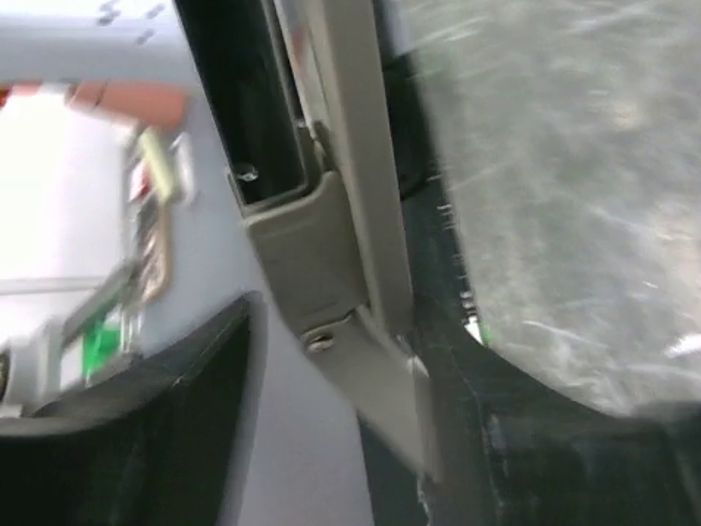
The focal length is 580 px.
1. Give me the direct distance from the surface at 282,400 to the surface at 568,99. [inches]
Roughly 12.9 in.
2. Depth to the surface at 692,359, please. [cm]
Roughly 27.0 cm.
